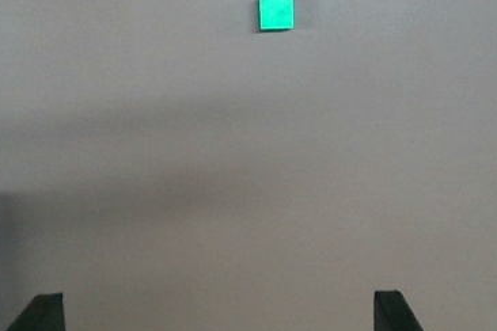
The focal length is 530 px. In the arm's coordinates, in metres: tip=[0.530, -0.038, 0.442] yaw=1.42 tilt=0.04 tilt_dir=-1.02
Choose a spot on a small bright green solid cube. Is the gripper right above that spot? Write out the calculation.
Small bright green solid cube: at (276, 7)
Spot straight below the gripper: (254, 106)
Gap right in the picture: about 0.026 m
Gap up in the picture: about 0.111 m
Picture right, in the arm's axes = (cos(yaw), sin(yaw)) = (cos(1.42), sin(1.42)) = (0.150, 0.989)
Picture up, in the arm's axes = (-sin(yaw), cos(yaw)) = (-0.989, 0.150)
Move = gap right * picture right + gap up * picture up = 0.026 * (0.150, 0.989) + 0.111 * (-0.989, 0.150) = (-0.106, 0.042) m
Target = tip + move = (0.530, -0.038) + (-0.106, 0.042) = (0.424, 0.004) m
Length of the move = sqrt((-0.106)^2 + 0.042^2) = 0.114 m
Lined up (within 0.02 m)? 0.114 >= 0.02, so no
